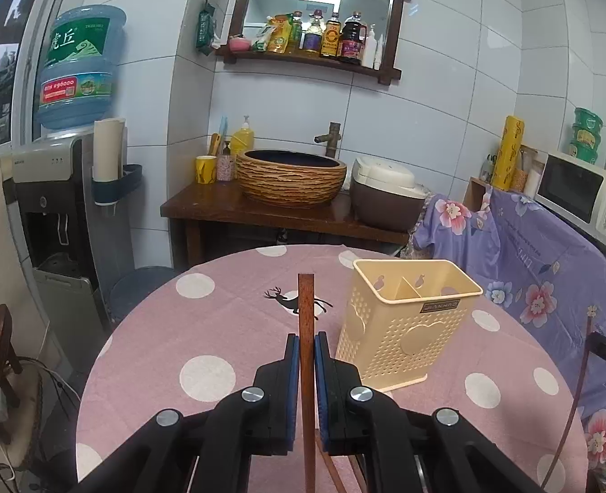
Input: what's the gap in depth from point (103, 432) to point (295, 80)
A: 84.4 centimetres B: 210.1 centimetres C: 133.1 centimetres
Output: A
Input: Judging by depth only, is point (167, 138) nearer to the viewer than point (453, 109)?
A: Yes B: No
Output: A
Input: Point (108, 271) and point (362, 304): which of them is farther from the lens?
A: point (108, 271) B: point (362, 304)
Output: A
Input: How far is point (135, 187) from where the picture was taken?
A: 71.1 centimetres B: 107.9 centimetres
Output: A
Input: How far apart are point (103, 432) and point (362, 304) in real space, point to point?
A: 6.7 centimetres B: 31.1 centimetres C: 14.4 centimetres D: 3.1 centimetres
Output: B
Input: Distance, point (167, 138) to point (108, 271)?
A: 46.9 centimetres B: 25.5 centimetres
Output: A
